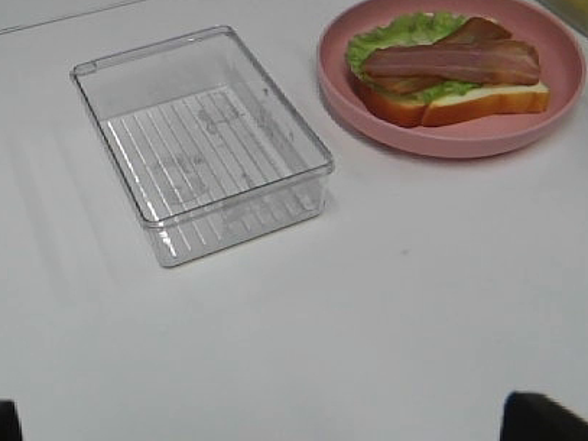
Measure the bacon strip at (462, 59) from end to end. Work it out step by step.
Physical size ≈ 12.9 cm
Opposite edges: (369, 57), (538, 62)
Size in the image = √((538 - 369)² + (62 - 57)²) = 169 px
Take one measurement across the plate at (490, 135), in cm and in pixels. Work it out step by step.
Physical size ≈ 20.5 cm
Opposite edges: (318, 72), (585, 72)
Size in the image = 585 - 318 = 267 px
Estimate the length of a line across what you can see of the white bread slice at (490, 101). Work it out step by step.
Physical size ≈ 9.6 cm
Opposite edges: (425, 111), (548, 94)
Size in the image = √((548 - 425)² + (111 - 94)²) = 124 px
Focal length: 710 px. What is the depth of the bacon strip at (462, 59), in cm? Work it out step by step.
Depth = focal length · physical size / size in the image = 710 · 12.9 / 169 = 54.2 cm
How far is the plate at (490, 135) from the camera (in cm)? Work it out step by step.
Depth = focal length · physical size / size in the image = 710 · 20.5 / 267 = 54.5 cm
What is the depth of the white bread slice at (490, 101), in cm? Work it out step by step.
Depth = focal length · physical size / size in the image = 710 · 9.6 / 124 = 55.0 cm
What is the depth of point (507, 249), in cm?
47.8
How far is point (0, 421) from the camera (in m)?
0.109
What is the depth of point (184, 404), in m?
0.408
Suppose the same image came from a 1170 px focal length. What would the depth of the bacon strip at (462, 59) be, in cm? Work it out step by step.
Depth = focal length · physical size / size in the image = 1170 · 12.9 / 169 = 89.3 cm
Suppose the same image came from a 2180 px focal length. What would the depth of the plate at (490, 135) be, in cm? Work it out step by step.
Depth = focal length · physical size / size in the image = 2180 · 20.5 / 267 = 167.4 cm
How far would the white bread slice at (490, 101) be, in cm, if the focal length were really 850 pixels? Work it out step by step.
Depth = focal length · physical size / size in the image = 850 · 9.6 / 124 = 65.8 cm
